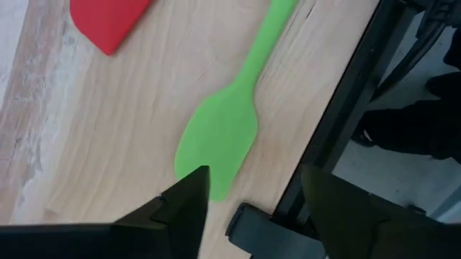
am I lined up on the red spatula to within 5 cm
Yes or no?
no
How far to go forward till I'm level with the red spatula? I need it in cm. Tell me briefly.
Something like 4.2 cm.
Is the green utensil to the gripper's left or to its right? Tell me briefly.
I'd say left.
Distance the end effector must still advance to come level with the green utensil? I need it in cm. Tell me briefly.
I'd say 2.4 cm.
